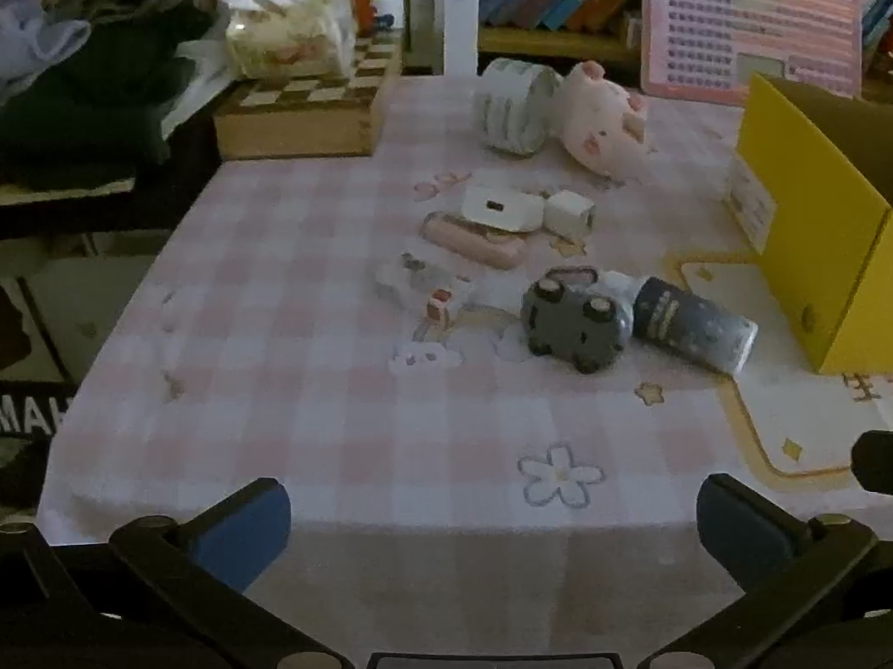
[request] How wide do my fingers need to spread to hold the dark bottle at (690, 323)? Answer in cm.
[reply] Approximately 3.7cm
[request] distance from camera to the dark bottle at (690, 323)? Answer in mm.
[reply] Approximately 345mm
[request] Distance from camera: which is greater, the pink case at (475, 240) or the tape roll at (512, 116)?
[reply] The tape roll
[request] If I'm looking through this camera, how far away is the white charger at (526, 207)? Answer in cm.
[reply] Approximately 41.5cm
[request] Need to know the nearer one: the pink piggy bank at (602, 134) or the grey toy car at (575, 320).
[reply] The grey toy car
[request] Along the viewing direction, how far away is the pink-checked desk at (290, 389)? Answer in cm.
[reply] Approximately 32.8cm
